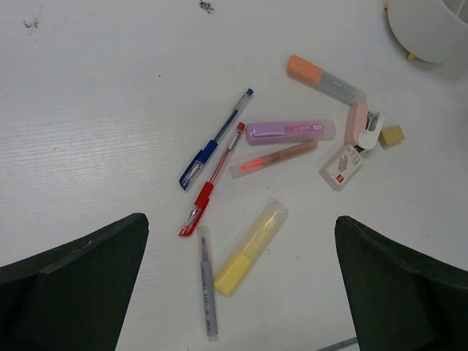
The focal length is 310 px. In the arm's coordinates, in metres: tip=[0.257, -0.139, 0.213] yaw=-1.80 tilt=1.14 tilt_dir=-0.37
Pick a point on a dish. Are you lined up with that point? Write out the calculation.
Dish: pixel (433, 29)
Spot straight below the gripper: (194, 241)
Gap right in the picture ≈ 0.285 m
Gap up in the picture ≈ 0.272 m
Picture right, in the arm's axes = (cos(yaw), sin(yaw)) = (cos(-1.80), sin(-1.80)) = (-0.227, -0.974)
Picture up, in the arm's axes = (-sin(yaw), cos(yaw)) = (0.974, -0.227)
Move = gap right * picture right + gap up * picture up = 0.285 * (-0.227, -0.974) + 0.272 * (0.974, -0.227) = (0.200, -0.339) m
New position = tip + move = (0.257, -0.139) + (0.200, -0.339) = (0.457, -0.478) m
Distance to move = sqrt(0.200^2 + (-0.339)^2) = 0.394 m
Lined up (within 0.02 m)? 0.394 >= 0.02, so no
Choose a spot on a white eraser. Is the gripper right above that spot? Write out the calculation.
White eraser: pixel (343, 166)
Spot straight below the gripper: (194, 241)
Gap right in the picture ≈ 0.176 m
Gap up in the picture ≈ 0.094 m
Picture right, in the arm's axes = (cos(yaw), sin(yaw)) = (cos(-1.80), sin(-1.80)) = (-0.227, -0.974)
Picture up, in the arm's axes = (-sin(yaw), cos(yaw)) = (0.974, -0.227)
Move = gap right * picture right + gap up * picture up = 0.176 * (-0.227, -0.974) + 0.094 * (0.974, -0.227) = (0.052, -0.193) m
New position = tip + move = (0.257, -0.139) + (0.052, -0.193) = (0.309, -0.332) m
Distance to move = sqrt(0.052^2 + (-0.193)^2) = 0.200 m
Lined up (within 0.02 m)? 0.200 >= 0.02, so no
